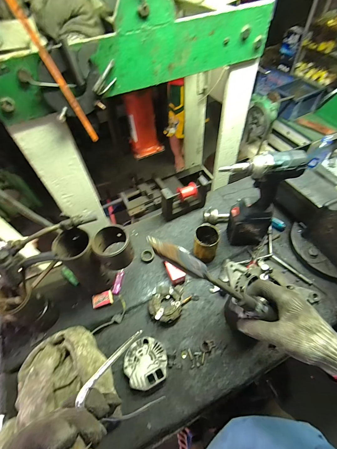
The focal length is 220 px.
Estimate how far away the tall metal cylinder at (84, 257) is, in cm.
59.3
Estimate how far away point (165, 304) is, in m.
0.610
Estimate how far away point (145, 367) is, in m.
0.537
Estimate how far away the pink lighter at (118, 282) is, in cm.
68.3
